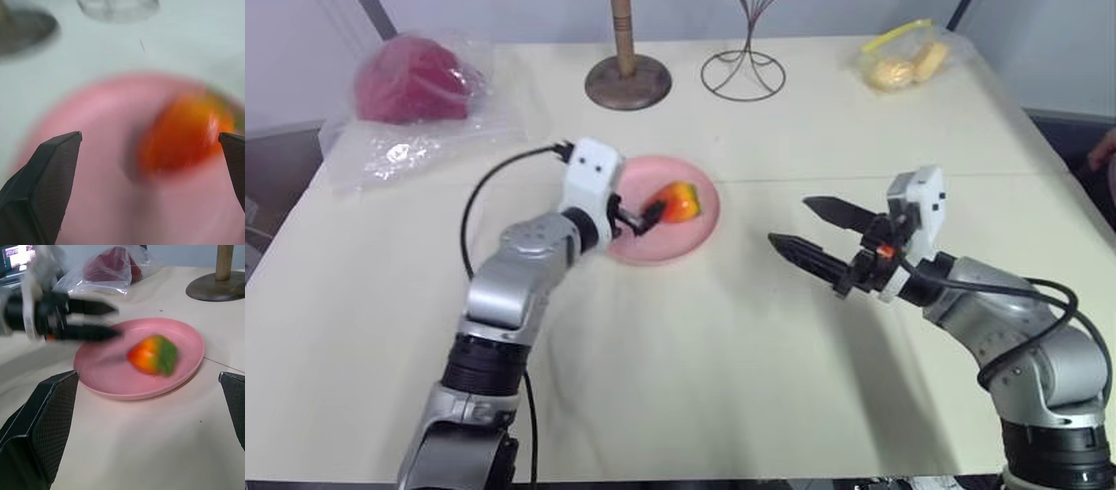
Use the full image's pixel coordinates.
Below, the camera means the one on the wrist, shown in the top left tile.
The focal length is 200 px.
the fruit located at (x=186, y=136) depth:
144 mm
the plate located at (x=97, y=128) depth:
192 mm
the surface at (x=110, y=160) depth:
169 mm
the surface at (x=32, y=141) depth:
163 mm
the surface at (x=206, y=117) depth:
137 mm
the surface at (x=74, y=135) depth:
97 mm
